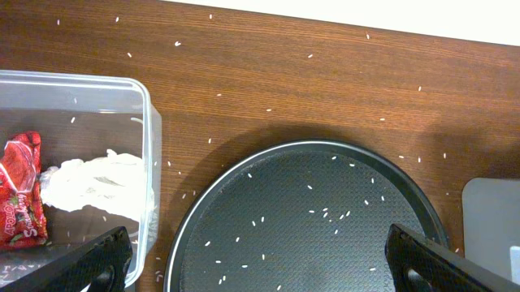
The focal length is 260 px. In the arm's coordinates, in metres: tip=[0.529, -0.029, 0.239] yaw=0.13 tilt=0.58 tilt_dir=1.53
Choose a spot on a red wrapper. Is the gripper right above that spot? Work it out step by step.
Red wrapper: pixel (19, 191)
Going straight down, the gripper lands at: (237, 194)
Error right in the picture ≈ -0.247 m
Error up in the picture ≈ 0.004 m
Picture right, in the arm's axes = (cos(yaw), sin(yaw)) = (cos(0.13), sin(0.13)) = (0.992, 0.130)
Picture up, in the arm's axes = (-sin(yaw), cos(yaw)) = (-0.130, 0.992)
Move = error right × picture right + error up × picture up = -0.247 × (0.992, 0.130) + 0.004 × (-0.130, 0.992) = (-0.246, -0.028) m
New position = tip + move = (0.529, -0.029) + (-0.246, -0.028) = (0.283, -0.057) m
Distance to move = √((-0.246)² + (-0.028)²) = 0.248 m
Lined up (within 0.02 m)? 0.248 ≥ 0.02, so no
